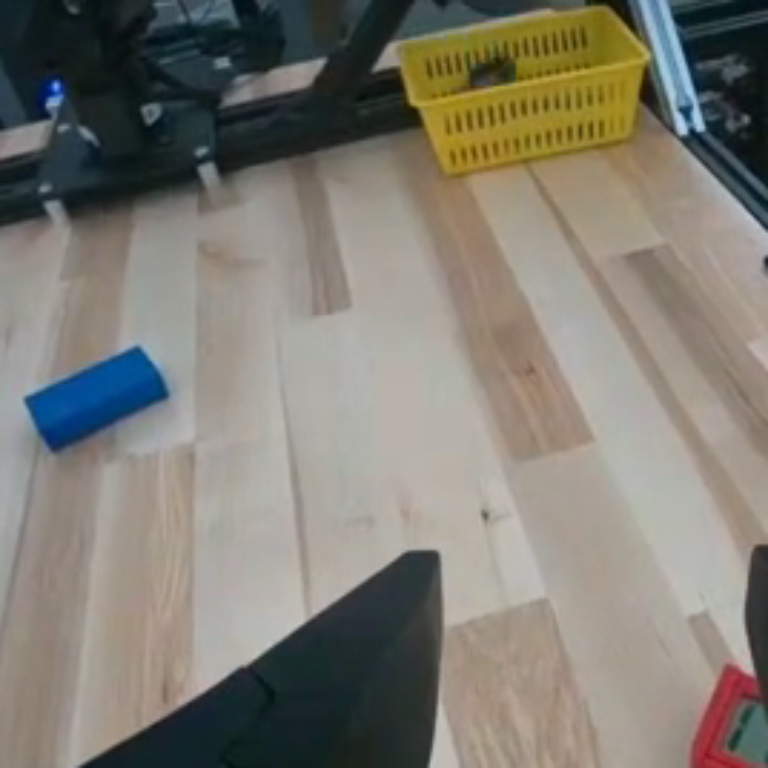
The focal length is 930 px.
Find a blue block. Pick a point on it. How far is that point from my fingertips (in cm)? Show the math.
Where the fingertips would meet: pixel (608, 590), depth ≈ 11.0 cm
Blue block: pixel (78, 405), depth ≈ 45.1 cm
Forward = object depth − fingertip depth = 45.1 − 11.0 = 34.1 cm
Right of the fingertips ≈ -22.6 cm
Down from the fingertips ≈ -3.0 cm
Distance = √(forward² + right² + down²) = √(34.1² + (-22.6)² + (-3.0)²) = 41.0 cm
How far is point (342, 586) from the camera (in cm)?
36.6
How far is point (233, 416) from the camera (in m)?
0.457
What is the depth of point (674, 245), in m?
0.521
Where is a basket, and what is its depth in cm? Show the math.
Pixel: (545, 116)
Opposite edges: (420, 110), (645, 64)
Span in pixels = √((645 − 420)² + (110 − 64)²) = 230 px
True span ≈ 14.6 cm
Depth = focal length × true span ÷ span in pixels = 930 × 14.6 ÷ 230 = 59.0 cm
